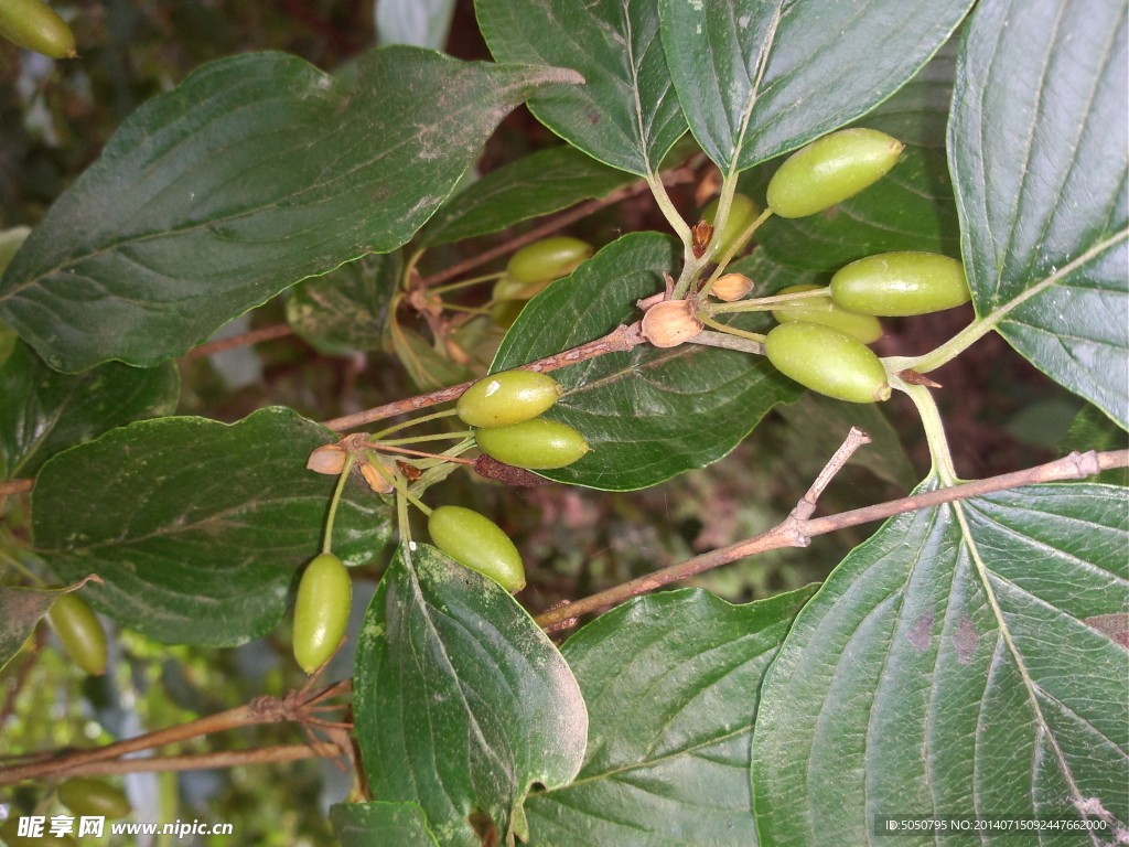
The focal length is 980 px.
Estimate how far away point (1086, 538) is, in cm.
10.9
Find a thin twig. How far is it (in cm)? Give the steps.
Location: (455, 392)
Opposite edges: (324, 426), (641, 335)
Size in the image = √((641 − 324)² + (426 − 335)²) = 330 px
True size ≈ 4.0 cm
Distance = focal length × true size / size in the image = 980 × 4.0 / 330 = 11.9 cm
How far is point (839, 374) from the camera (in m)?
0.10
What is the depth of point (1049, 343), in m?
0.11
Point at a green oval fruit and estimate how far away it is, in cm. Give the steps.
Location: (901, 283)
Opposite edges: (831, 287), (968, 281)
Size in the image = √((968 − 831)² + (287 − 281)²) = 137 px
True size ≈ 1.5 cm
Distance = focal length × true size / size in the image = 980 × 1.5 / 137 = 10.7 cm
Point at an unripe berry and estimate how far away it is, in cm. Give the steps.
Location: (831, 171)
Opposite edges: (767, 202), (896, 139)
Size in the image = √((896 − 767)² + (202 − 139)²) = 144 px
True size ≈ 1.5 cm
Distance = focal length × true size / size in the image = 980 × 1.5 / 144 = 10.2 cm
